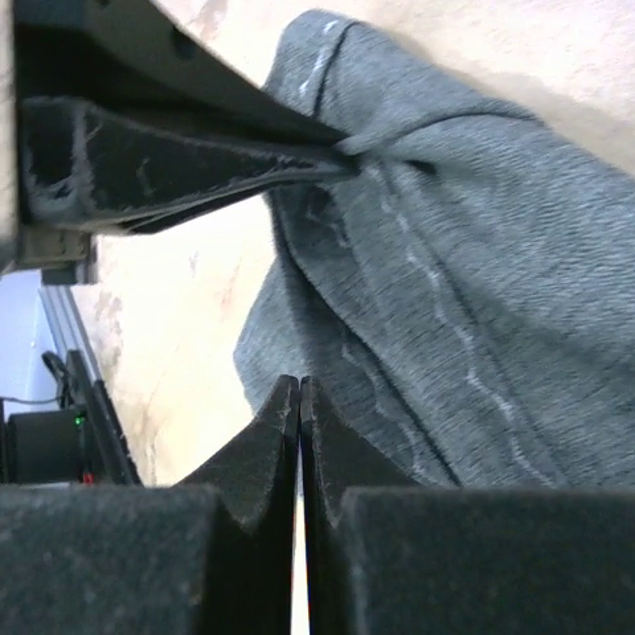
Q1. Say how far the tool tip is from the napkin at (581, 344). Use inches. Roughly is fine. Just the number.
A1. 3

